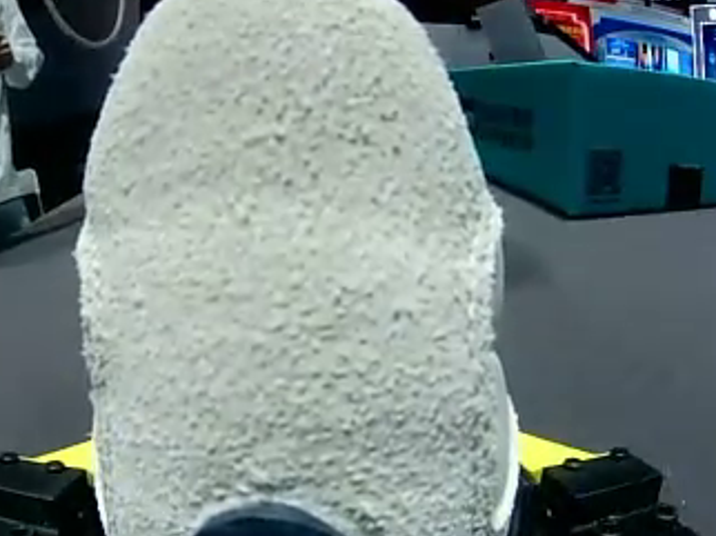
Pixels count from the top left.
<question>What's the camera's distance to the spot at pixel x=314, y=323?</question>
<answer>Around 6.1 centimetres</answer>
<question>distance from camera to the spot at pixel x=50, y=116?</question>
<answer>Around 224.6 centimetres</answer>
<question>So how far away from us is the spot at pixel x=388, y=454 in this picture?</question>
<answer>Around 6.0 centimetres</answer>
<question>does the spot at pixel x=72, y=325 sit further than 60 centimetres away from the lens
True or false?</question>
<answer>False</answer>
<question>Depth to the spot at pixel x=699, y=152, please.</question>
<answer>Around 39.1 centimetres</answer>
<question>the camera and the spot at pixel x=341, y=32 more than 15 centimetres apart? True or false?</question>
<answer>False</answer>
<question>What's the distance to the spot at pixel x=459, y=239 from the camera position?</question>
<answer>Around 6.7 centimetres</answer>
